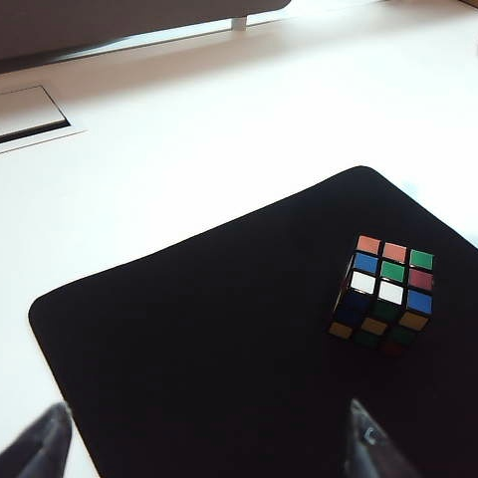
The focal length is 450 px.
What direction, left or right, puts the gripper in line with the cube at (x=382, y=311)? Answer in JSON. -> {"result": "right"}
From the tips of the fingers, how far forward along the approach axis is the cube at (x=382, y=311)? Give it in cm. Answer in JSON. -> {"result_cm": 18.1}
